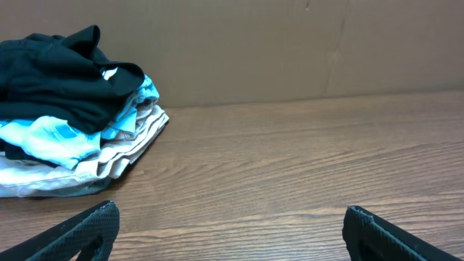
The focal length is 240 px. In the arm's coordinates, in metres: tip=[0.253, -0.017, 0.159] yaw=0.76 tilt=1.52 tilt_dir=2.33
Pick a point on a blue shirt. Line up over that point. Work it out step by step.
Blue shirt: pixel (50, 138)
Going straight down, the gripper lands: below the picture
Gap right in the picture ≈ -0.230 m
Gap up in the picture ≈ 0.185 m
Picture right, in the arm's axes = (cos(yaw), sin(yaw)) = (cos(0.76), sin(0.76)) = (0.725, 0.689)
Picture up, in the arm's axes = (-sin(yaw), cos(yaw)) = (-0.689, 0.725)
Move = gap right × picture right + gap up × picture up = -0.230 × (0.725, 0.689) + 0.185 × (-0.689, 0.725) = (-0.294, -0.024) m
Target = tip + move = (0.253, -0.017) + (-0.294, -0.024) = (-0.041, -0.041) m
Length of the move = √((-0.294)² + (-0.024)²) = 0.295 m
Lined up before the move (within 0.02 m)? 0.295 ≥ 0.02, so no
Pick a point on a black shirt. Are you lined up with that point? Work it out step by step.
Black shirt: pixel (59, 86)
Going straight down, the gripper lands: below the picture
Gap right in the picture ≈ -0.232 m
Gap up in the picture ≈ 0.234 m
Picture right, in the arm's axes = (cos(yaw), sin(yaw)) = (cos(0.76), sin(0.76)) = (0.725, 0.689)
Picture up, in the arm's axes = (-sin(yaw), cos(yaw)) = (-0.689, 0.725)
Move = gap right × picture right + gap up × picture up = -0.232 × (0.725, 0.689) + 0.234 × (-0.689, 0.725) = (-0.329, 0.010) m
Target = tip + move = (0.253, -0.017) + (-0.329, 0.010) = (-0.076, -0.007) m
Length of the move = √((-0.329)² + 0.010²) = 0.329 m
Lined up (within 0.02 m)? 0.329 ≥ 0.02, so no
